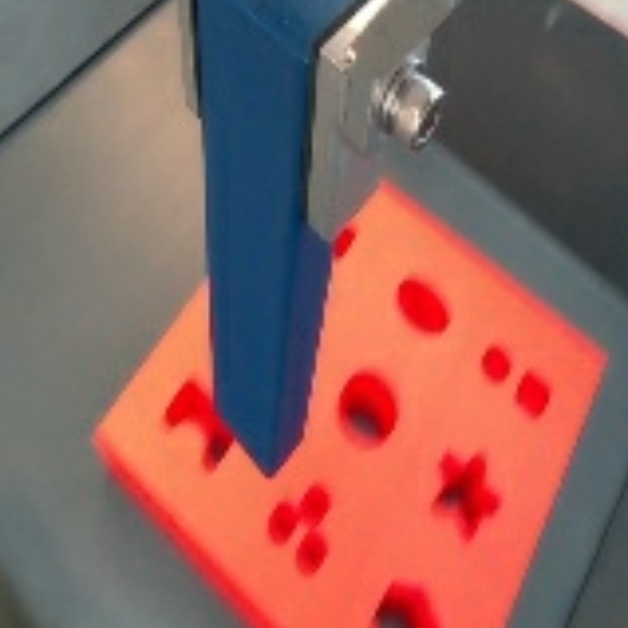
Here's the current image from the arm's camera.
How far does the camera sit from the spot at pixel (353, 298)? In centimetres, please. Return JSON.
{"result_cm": 41.2}
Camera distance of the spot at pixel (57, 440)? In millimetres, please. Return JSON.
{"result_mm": 405}
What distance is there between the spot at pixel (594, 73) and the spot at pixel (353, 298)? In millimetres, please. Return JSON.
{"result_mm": 208}
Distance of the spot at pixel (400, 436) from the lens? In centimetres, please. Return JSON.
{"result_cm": 38.0}
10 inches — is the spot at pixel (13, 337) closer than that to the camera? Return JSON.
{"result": false}
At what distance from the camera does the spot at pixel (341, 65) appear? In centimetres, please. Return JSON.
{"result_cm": 11.0}
